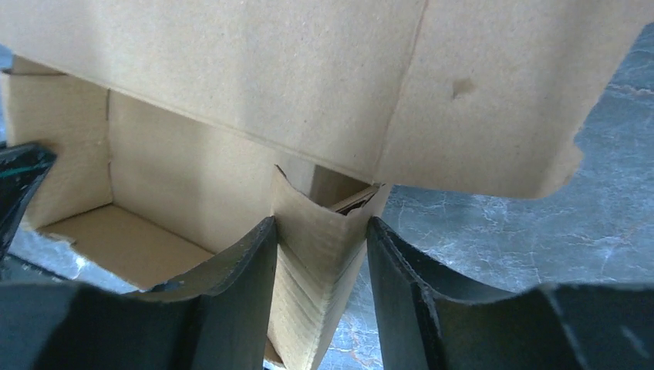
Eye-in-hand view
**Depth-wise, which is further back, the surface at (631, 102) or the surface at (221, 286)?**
surface at (631, 102)

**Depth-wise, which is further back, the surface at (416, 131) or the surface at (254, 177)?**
surface at (254, 177)

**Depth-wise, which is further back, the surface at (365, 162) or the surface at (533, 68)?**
surface at (365, 162)

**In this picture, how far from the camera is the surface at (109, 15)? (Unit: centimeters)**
11.2

